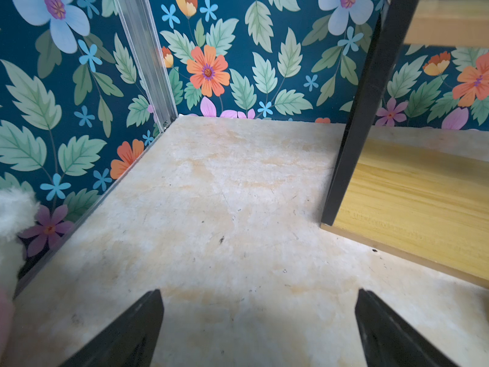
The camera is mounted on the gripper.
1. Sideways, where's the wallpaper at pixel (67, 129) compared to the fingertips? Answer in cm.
26.7 cm to the left
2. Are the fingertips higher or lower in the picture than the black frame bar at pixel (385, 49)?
lower
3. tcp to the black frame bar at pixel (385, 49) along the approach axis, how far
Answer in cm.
~6.1 cm
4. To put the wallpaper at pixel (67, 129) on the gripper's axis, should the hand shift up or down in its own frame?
up
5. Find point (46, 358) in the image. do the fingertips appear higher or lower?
higher
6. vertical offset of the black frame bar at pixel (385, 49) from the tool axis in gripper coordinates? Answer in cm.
9.9 cm up
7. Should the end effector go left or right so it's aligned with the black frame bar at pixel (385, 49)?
right
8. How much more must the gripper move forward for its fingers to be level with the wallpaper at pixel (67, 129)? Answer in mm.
~220 mm
